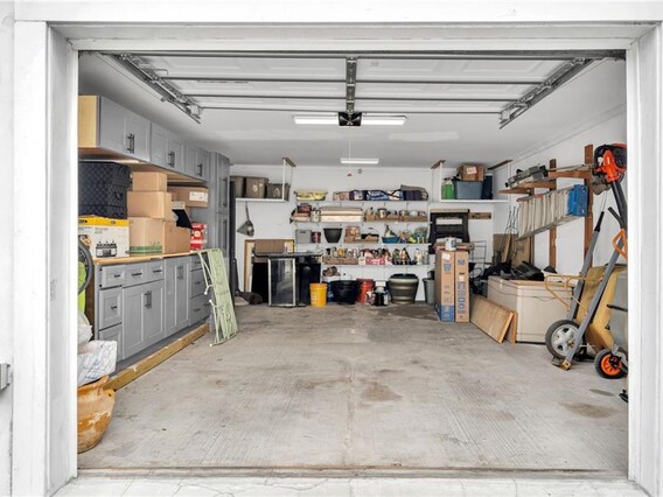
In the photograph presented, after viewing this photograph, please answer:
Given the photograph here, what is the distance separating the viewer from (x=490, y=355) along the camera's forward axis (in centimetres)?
462

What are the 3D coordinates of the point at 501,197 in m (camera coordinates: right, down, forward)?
(3.25, -0.97, 8.27)

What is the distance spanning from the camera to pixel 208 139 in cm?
639

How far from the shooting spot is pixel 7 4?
76.3 inches

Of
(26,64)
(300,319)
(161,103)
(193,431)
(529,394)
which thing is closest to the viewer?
(26,64)

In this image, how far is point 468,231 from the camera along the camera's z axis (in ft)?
28.6

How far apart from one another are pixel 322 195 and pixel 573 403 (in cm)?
611

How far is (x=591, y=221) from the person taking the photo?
5113mm

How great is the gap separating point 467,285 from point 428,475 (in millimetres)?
4657

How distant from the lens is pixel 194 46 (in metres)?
2.08

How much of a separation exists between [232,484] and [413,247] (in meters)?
7.04

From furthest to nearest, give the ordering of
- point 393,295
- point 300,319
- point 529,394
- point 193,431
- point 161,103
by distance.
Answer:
point 393,295 > point 300,319 > point 161,103 > point 529,394 > point 193,431

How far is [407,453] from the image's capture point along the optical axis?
2465mm

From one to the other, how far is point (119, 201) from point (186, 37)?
2.80 metres

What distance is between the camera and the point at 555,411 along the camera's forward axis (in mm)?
3069

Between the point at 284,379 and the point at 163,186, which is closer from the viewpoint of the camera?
the point at 284,379

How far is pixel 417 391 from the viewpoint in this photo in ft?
11.6

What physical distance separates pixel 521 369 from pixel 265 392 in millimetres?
2399

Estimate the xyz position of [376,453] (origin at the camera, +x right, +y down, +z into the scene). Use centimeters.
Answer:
(25, 115, 246)

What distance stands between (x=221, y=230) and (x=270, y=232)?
1.45 meters

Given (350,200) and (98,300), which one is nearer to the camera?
(98,300)

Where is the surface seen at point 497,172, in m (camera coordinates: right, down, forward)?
(3.23, -1.48, 8.39)
